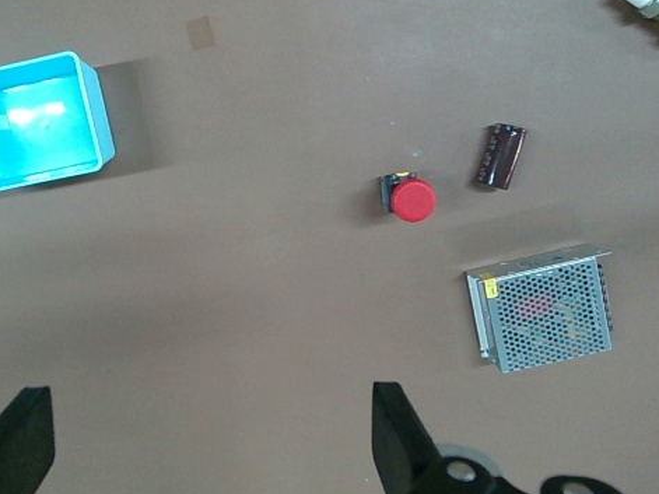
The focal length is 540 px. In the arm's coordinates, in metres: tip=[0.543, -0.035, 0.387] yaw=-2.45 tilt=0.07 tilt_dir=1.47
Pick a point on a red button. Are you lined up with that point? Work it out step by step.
Red button: pixel (414, 199)
Going straight down, the gripper lands at: (259, 198)
Error right in the picture: about 0.140 m
Error up in the picture: about 0.010 m
Picture right, in the arm's axes = (cos(yaw), sin(yaw)) = (cos(-2.45), sin(-2.45)) = (-0.770, -0.638)
Picture up, in the arm's axes = (-sin(yaw), cos(yaw)) = (0.638, -0.770)
Move = error right * picture right + error up * picture up = 0.140 * (-0.770, -0.638) + 0.010 * (0.638, -0.770) = (-0.101, -0.097) m
Target = tip + move = (0.543, -0.035) + (-0.101, -0.097) = (0.442, -0.132) m
Distance to move = sqrt((-0.101)^2 + (-0.097)^2) = 0.140 m
Lined up (within 0.02 m)? 0.140 >= 0.02, so no
